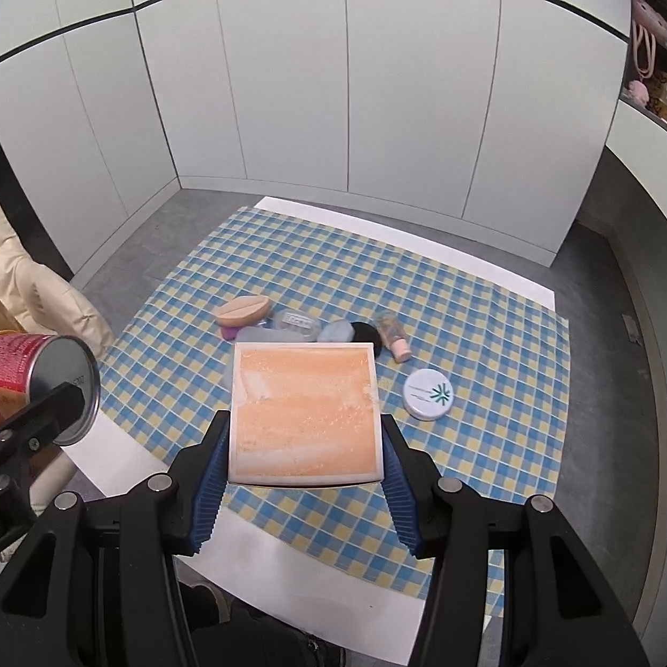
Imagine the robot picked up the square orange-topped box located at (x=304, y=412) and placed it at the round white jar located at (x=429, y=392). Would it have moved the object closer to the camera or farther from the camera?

Farther.

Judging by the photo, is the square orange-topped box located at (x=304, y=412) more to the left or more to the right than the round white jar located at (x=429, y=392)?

Left.

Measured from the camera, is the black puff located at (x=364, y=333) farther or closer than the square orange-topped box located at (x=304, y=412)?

Farther.

